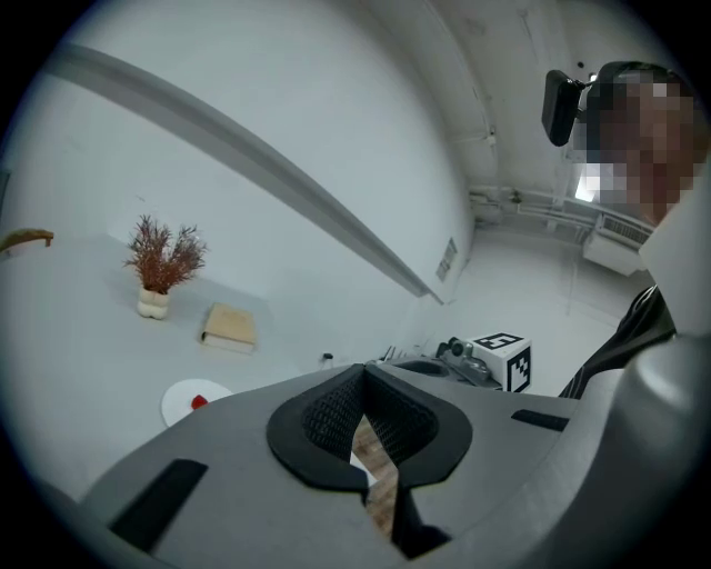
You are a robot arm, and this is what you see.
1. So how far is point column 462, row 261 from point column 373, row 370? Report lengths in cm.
297.8 cm
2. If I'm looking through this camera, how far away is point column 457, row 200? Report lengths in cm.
184.3 cm
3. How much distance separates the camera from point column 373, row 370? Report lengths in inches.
3.9 in
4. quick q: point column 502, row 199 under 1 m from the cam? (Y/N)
N
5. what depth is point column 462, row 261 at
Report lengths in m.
2.489 m
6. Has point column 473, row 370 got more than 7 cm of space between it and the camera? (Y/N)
Y
